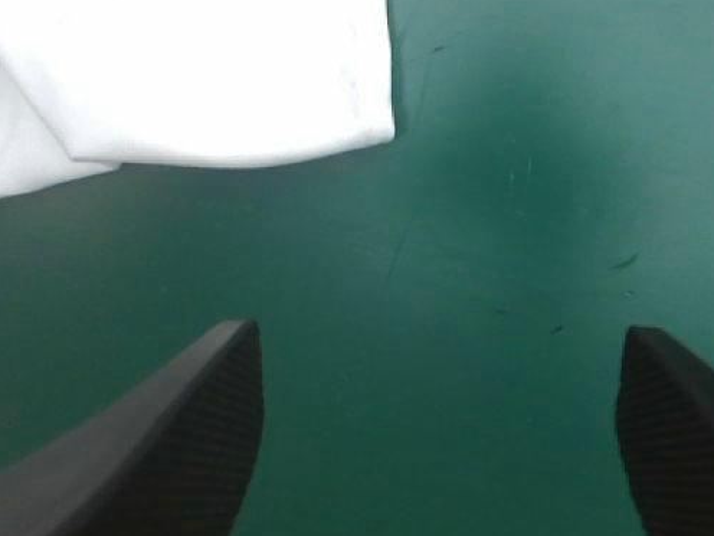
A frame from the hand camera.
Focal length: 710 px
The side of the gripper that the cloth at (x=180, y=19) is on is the left.
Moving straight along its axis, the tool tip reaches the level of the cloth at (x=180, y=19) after 12.1 centimeters.
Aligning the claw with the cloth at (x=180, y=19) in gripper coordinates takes 8.0 centimeters to the left and 4.4 centimeters up.
